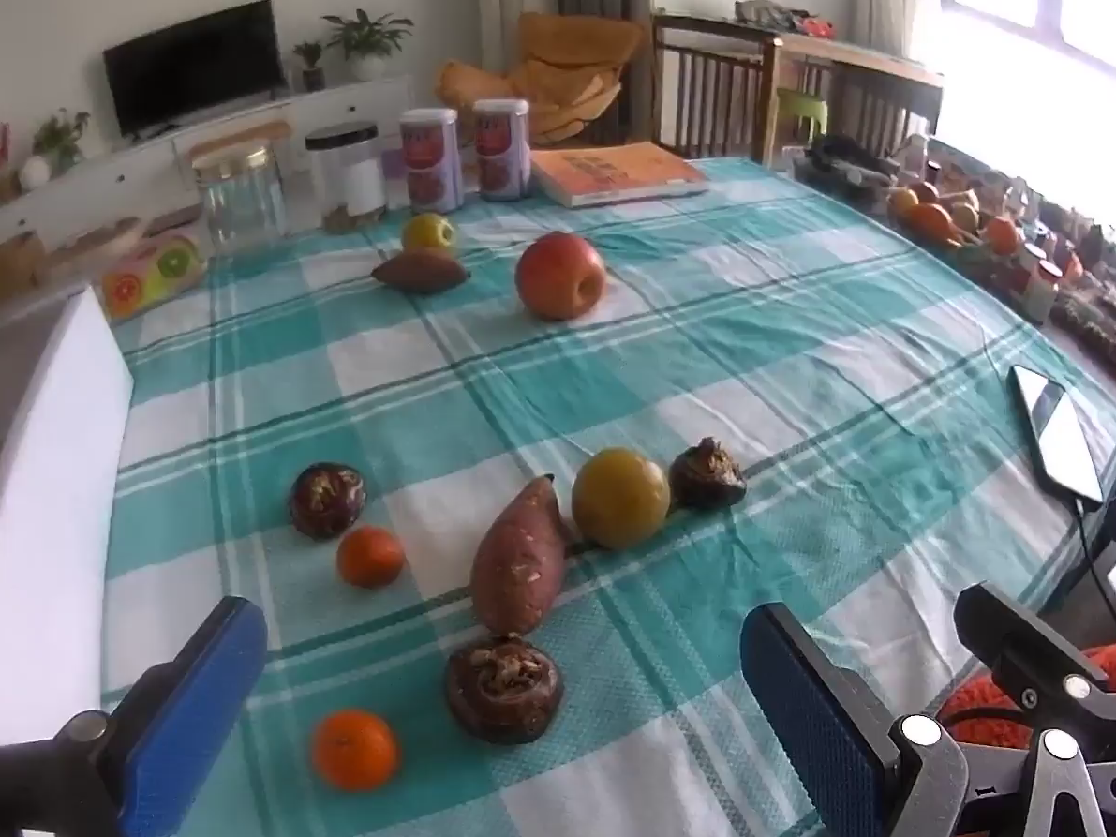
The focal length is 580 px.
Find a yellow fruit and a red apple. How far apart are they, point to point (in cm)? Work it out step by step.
Yellow fruit: at (618, 500), depth: about 26.3 cm
Red apple: at (561, 273), depth: about 40.4 cm
Difference in the image plane: about 14.9 cm
Depth difference = 40.4 - 26.3 = 14.1 cm
Distance = sqrt(difference in the image plane^2 + depth difference^2) = sqrt(14.9^2 + 14.1^2) = 20.5 cm
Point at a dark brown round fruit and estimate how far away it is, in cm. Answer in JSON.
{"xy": [504, 687], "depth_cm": 20.7}
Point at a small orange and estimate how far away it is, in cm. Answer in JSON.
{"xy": [353, 751], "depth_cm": 19.2}
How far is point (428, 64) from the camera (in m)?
2.487
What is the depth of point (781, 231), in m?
0.574
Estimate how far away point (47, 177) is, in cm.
194.1
